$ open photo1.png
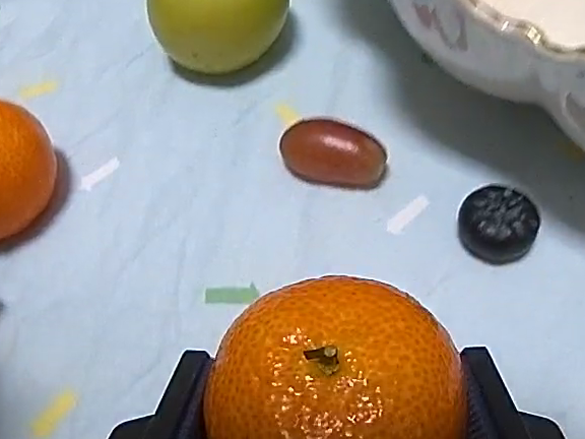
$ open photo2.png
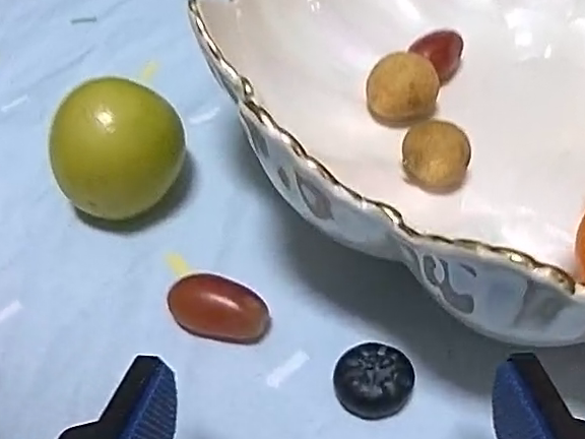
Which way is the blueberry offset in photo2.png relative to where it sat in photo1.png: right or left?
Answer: left
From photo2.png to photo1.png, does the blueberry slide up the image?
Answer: yes
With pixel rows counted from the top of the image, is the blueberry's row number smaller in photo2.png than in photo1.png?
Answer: no
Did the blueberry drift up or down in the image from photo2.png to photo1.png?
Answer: up
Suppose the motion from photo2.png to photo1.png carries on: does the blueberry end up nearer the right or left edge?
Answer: right
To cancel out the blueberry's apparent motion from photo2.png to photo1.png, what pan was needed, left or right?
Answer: right
